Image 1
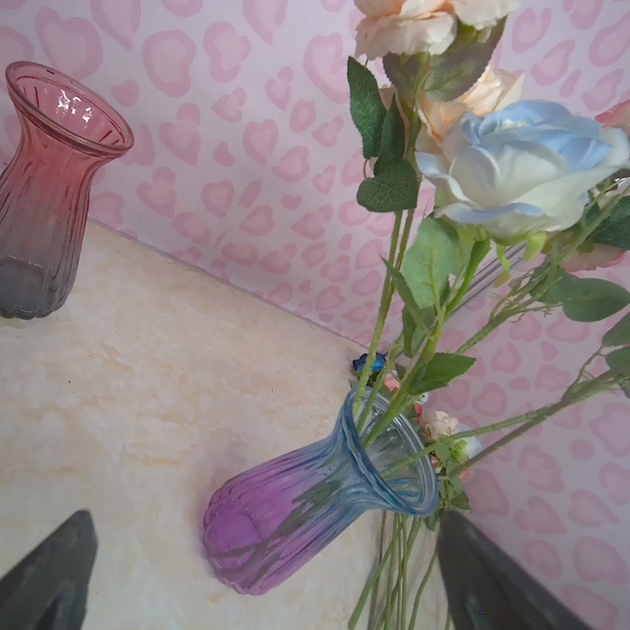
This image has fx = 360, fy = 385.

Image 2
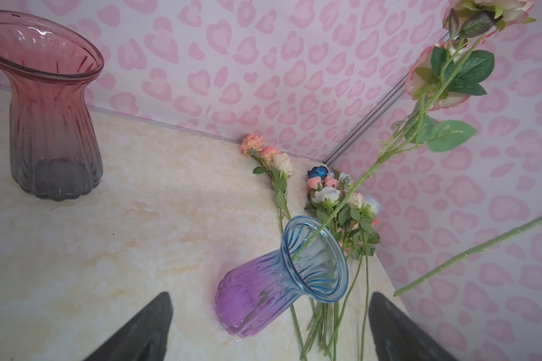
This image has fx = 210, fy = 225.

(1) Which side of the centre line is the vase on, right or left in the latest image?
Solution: left
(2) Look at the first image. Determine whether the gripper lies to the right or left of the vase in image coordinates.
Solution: right
